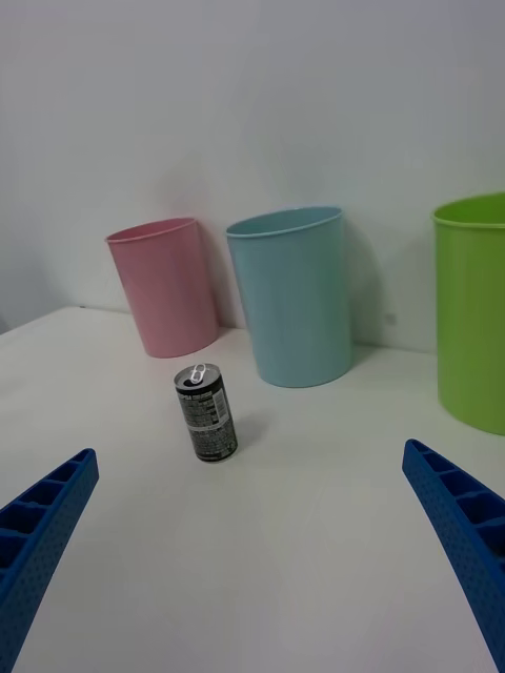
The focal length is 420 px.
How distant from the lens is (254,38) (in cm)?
55.0

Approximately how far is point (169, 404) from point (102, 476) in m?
0.152

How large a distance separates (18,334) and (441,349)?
3.278 ft

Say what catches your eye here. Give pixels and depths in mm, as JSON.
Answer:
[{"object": "can", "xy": [205, 413], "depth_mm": 447}]

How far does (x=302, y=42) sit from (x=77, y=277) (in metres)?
0.790

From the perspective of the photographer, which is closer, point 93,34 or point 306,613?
point 306,613

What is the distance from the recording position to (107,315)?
105.8 cm

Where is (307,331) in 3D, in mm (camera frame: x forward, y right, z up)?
(547, 78, 11)

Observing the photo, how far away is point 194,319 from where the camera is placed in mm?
747

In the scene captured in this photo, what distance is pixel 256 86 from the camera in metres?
0.578

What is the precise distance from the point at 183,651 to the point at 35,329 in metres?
0.963

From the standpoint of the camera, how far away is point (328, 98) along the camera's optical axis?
530mm

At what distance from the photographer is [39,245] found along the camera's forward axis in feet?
3.642

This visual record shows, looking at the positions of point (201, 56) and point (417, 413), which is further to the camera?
point (201, 56)

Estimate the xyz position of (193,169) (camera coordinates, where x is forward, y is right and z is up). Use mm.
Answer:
(708, -95, 292)

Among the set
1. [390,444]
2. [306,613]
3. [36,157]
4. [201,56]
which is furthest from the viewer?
[36,157]

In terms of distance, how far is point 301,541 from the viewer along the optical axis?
14.24 inches

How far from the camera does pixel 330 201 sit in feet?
1.951
